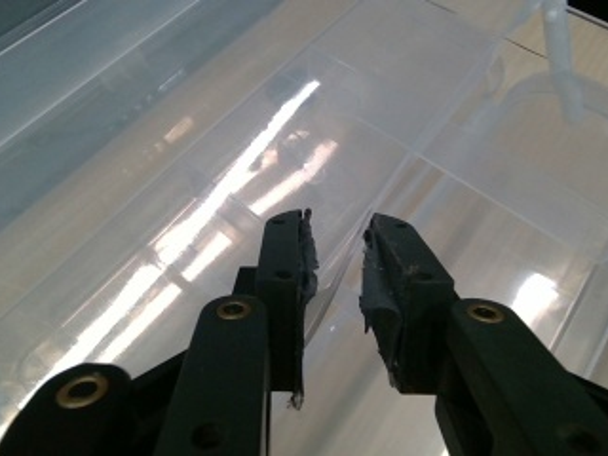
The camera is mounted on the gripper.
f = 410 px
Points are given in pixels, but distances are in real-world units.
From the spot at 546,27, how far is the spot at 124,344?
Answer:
46.5 centimeters
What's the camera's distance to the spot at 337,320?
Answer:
27.7 centimeters
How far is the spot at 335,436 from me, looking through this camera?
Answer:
24.5 centimeters
